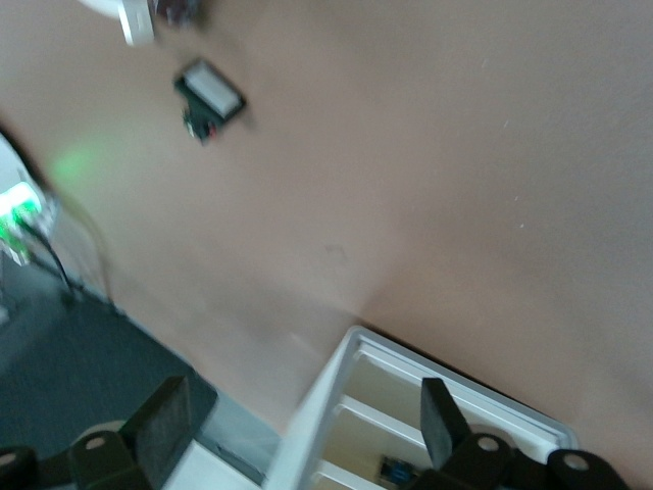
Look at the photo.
Prompt: From the camera's point of view, which is nearer: the brown tabletop seen at (408, 184) or the spot at pixel (15, 178)? Reply in plain English.
Response: Of the two, the brown tabletop seen at (408, 184) and the spot at pixel (15, 178), the one nearest the camera is the brown tabletop seen at (408, 184).

Prompt: Find which of the white drawer cabinet seen at (337, 408) and the spot at pixel (158, 205) lies farther from the camera. Reply in plain English.
Response: Of the white drawer cabinet seen at (337, 408) and the spot at pixel (158, 205), the camera is farther from the spot at pixel (158, 205).

Prompt: Find the real distance, not the image one, between the brown tabletop seen at (408, 184) and the white drawer cabinet seen at (337, 408). Reply in plain English.
Response: The direct distance between the brown tabletop seen at (408, 184) and the white drawer cabinet seen at (337, 408) works out to 234 mm.

Prompt: the spot at pixel (450, 52) or the spot at pixel (572, 298) nearer to camera
Reply in plain English.
Response: When the spot at pixel (450, 52) and the spot at pixel (572, 298) are compared by distance to the camera, the closer is the spot at pixel (450, 52).

Prompt: Can you tell if the spot at pixel (131, 87) is more than 700 mm away from the camera?
Response: No.

Prompt: Give the depth of the spot at pixel (418, 418) relative to the camera. Reply in plain English.
Response: From the look of it, the spot at pixel (418, 418) is 512 mm from the camera.

